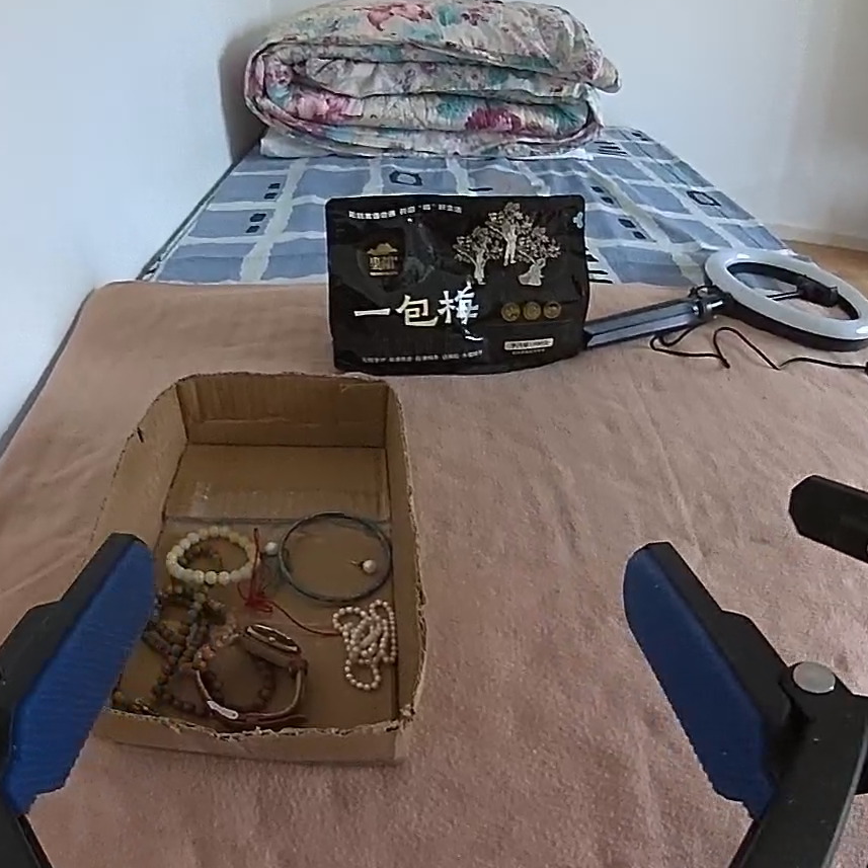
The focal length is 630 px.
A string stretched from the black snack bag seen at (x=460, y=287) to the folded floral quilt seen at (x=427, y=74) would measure 30.3 inches.
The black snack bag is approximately 6.1 inches in width.
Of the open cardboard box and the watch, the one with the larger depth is the open cardboard box.
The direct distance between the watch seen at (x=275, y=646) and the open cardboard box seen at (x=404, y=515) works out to 4.2 inches.
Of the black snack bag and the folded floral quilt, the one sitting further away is the folded floral quilt.
